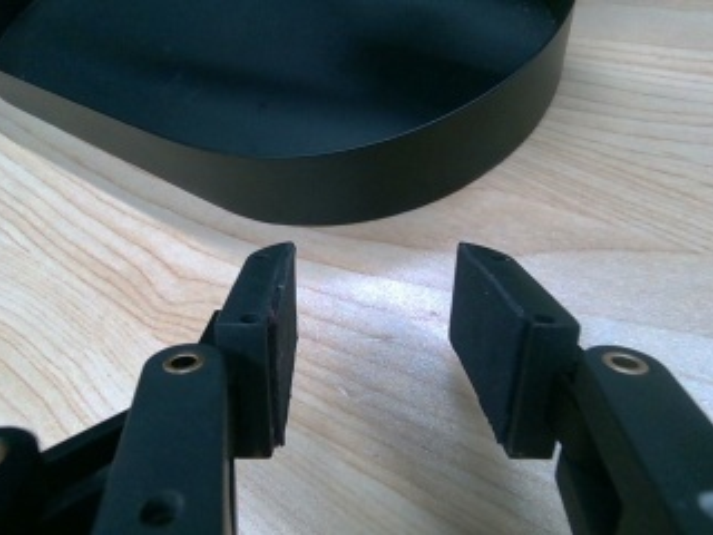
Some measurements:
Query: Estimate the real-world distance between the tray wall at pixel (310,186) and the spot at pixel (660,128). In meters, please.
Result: Just about 0.103 m.
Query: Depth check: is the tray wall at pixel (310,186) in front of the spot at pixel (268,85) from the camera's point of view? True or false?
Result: True
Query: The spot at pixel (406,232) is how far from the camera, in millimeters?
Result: 140 mm.
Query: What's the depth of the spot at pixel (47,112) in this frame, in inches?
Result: The camera is 7.4 in from the spot at pixel (47,112).
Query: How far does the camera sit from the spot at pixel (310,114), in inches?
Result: Estimated at 6.8 in.
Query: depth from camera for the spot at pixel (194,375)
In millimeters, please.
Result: Roughly 65 mm.
